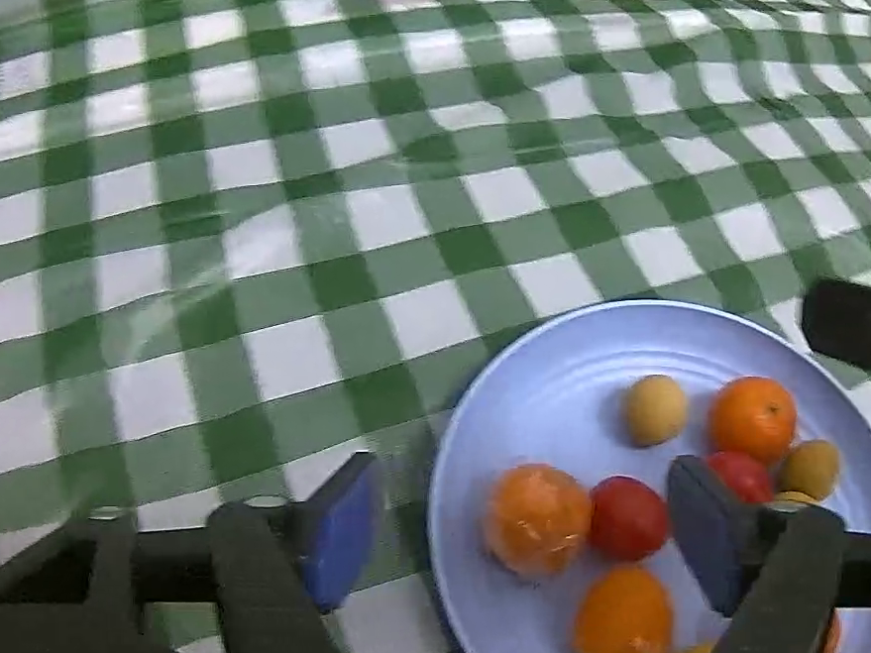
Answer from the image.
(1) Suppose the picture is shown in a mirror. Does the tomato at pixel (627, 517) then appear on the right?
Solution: no
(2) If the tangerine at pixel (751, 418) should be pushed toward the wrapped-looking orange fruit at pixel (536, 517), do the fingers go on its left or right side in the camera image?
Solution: right
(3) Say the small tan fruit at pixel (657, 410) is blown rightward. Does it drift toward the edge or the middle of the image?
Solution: the edge
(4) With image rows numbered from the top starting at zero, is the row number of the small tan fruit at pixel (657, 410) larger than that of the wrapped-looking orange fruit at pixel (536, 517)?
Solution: no
